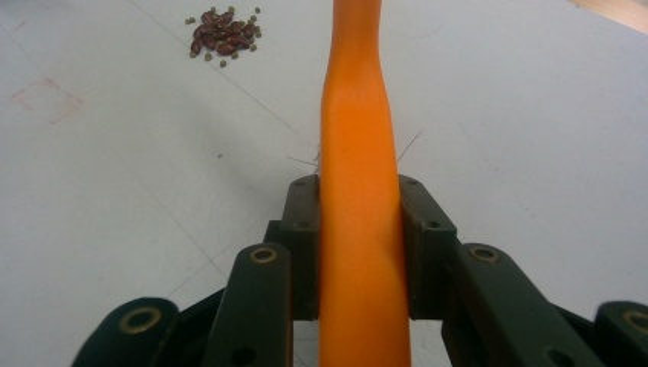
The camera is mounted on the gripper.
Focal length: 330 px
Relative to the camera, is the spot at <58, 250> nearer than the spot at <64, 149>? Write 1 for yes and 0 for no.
1

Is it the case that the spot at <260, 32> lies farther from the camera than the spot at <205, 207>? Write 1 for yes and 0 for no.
1

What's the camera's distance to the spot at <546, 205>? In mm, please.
204 mm

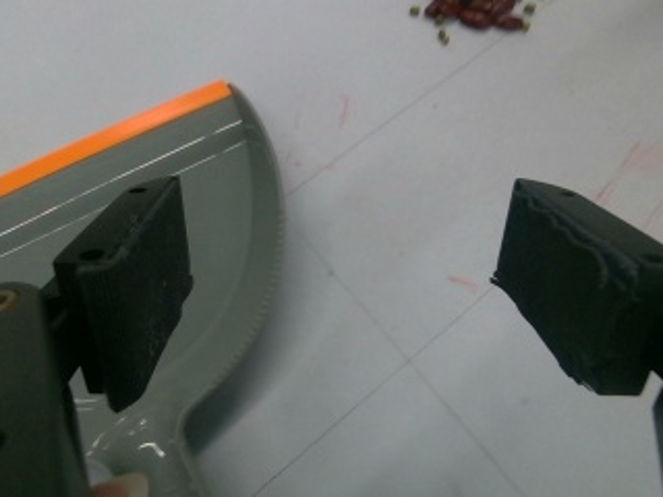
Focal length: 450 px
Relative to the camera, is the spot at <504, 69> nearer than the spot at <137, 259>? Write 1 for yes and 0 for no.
0

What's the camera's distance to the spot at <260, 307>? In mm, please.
189 mm

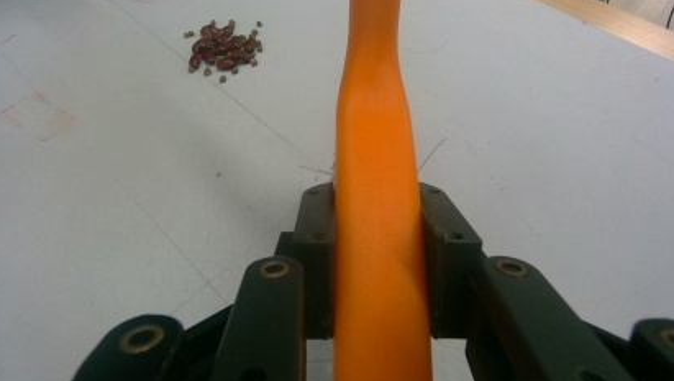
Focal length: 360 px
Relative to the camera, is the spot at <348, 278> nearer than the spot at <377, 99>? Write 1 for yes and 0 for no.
1

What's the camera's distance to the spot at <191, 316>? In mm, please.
174 mm

